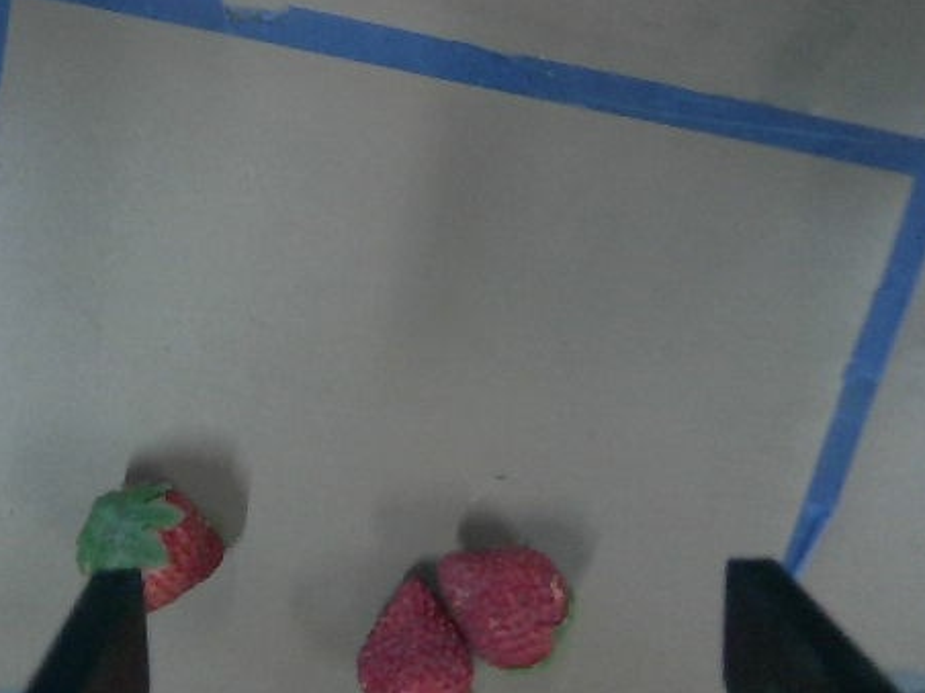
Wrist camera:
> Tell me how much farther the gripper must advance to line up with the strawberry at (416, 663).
About 0.083 metres.
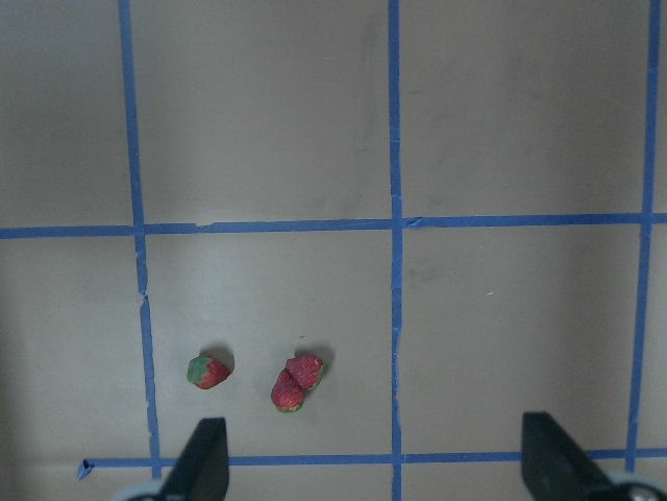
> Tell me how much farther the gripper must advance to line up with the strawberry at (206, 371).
About 0.280 metres.
